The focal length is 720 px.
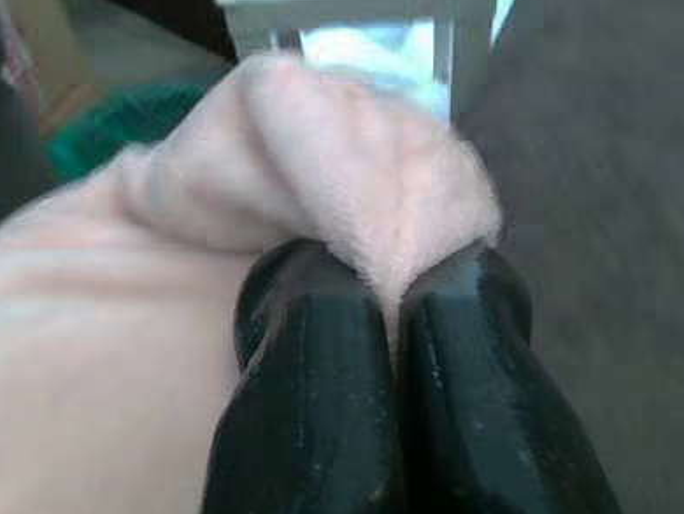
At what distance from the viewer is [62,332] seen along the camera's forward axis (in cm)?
12.1

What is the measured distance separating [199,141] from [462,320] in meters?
0.054

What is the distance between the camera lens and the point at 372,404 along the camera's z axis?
0.062 metres

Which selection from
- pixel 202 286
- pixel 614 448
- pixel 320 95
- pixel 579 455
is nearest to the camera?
pixel 579 455

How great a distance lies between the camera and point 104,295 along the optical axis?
12.3 centimetres

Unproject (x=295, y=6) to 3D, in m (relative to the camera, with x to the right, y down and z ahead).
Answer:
(-0.058, -0.304, 0.843)

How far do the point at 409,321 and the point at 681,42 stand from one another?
12.78 inches

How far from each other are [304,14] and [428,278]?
830 millimetres

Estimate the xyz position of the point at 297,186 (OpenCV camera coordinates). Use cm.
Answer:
(-0.6, -0.9, 8.9)

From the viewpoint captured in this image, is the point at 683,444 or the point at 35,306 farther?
the point at 683,444

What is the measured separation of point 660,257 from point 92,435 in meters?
0.213

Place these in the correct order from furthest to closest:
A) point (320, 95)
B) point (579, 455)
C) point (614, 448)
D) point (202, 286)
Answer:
point (614, 448) → point (202, 286) → point (320, 95) → point (579, 455)

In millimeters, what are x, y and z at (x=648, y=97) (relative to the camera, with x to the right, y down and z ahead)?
(133, -70, 310)

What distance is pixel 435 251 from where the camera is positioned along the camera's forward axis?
84 millimetres

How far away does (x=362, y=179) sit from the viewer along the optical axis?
0.088 meters

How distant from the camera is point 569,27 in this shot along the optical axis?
0.354m

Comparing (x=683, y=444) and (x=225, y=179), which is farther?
(x=683, y=444)

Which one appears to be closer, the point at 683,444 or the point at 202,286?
the point at 202,286

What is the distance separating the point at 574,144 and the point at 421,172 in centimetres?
22.1

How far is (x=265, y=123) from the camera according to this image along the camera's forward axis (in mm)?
95

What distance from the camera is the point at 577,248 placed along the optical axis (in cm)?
26.0

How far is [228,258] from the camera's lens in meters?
0.117
